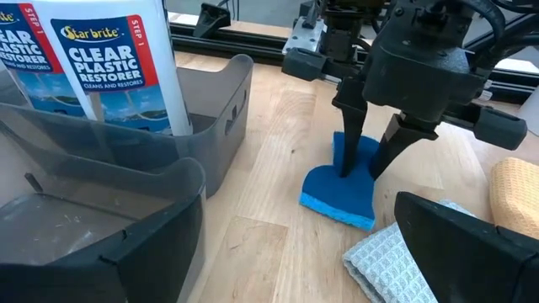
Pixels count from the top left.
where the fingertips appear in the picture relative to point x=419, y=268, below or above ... above
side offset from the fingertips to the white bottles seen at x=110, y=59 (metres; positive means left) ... 0.113
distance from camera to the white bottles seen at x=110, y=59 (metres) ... 0.172
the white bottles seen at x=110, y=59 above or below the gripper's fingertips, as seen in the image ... above
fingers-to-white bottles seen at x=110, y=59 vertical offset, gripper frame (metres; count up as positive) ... 0.054
